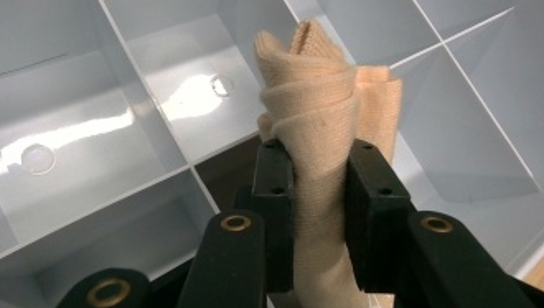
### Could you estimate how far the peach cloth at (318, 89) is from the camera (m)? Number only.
0.082

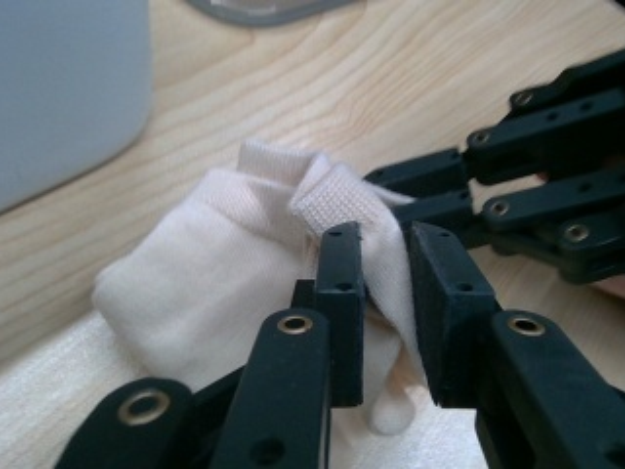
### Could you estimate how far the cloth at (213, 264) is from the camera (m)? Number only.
0.109

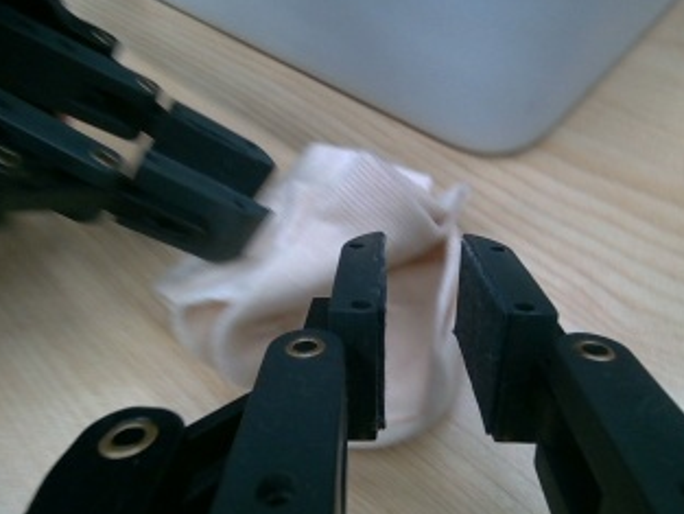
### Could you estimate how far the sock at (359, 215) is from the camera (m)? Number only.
0.119

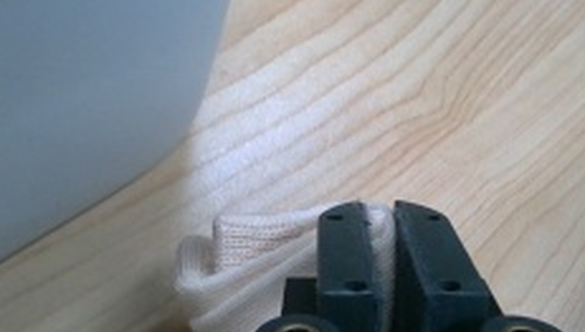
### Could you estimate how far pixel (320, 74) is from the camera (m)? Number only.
0.181

